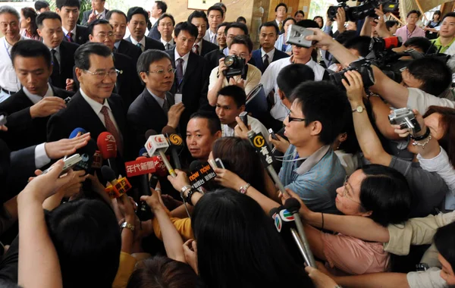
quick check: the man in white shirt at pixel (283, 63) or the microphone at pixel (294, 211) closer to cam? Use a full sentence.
Out of the man in white shirt at pixel (283, 63) and the microphone at pixel (294, 211), closest to the camera is the microphone.

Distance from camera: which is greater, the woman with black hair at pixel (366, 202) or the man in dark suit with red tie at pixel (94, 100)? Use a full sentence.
Comparing the woman with black hair at pixel (366, 202) with the man in dark suit with red tie at pixel (94, 100), the object at greater depth is the man in dark suit with red tie.

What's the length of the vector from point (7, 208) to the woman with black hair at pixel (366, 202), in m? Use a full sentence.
The actual distance between point (7, 208) and the woman with black hair at pixel (366, 202) is close to 1.19 meters.

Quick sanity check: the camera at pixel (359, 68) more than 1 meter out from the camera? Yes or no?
Yes

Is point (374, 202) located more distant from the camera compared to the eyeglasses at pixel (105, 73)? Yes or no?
No

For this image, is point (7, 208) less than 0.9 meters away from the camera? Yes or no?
No

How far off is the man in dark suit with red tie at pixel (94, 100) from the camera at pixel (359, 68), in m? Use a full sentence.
The distance of the camera at pixel (359, 68) from the man in dark suit with red tie at pixel (94, 100) is about 1.09 meters.

